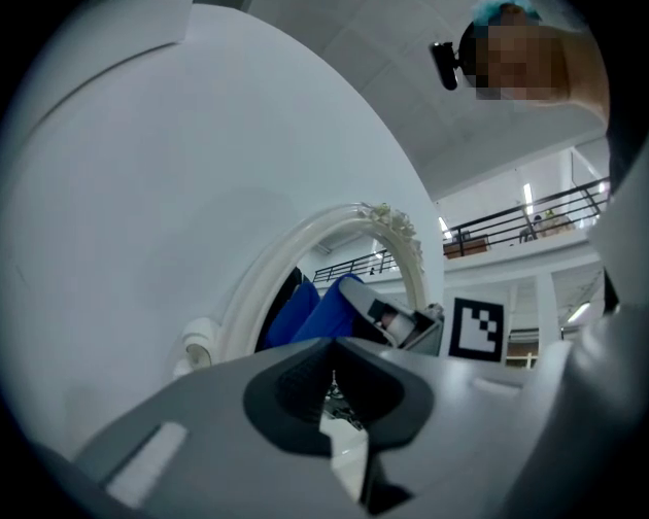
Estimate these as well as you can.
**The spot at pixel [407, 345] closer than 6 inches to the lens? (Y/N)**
Y.

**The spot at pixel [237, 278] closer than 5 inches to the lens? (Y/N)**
N.

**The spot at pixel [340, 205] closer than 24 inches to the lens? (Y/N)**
Y.

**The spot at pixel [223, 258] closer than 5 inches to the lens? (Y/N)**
N.

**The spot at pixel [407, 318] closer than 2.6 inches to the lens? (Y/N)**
N.

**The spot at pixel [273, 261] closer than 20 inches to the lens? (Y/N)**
Y.

